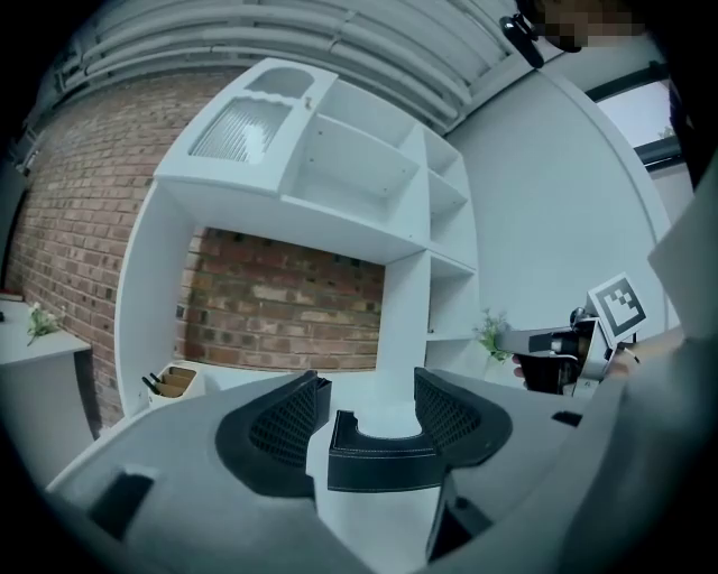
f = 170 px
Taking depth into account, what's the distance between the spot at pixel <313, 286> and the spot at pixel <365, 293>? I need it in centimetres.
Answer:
about 21.0 centimetres
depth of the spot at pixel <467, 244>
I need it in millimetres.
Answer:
about 607 millimetres
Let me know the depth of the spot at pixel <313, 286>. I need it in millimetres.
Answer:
about 606 millimetres
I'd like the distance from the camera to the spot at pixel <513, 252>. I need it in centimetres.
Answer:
about 68.4 centimetres
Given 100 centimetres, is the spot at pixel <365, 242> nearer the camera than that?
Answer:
yes
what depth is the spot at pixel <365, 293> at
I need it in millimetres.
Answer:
about 692 millimetres
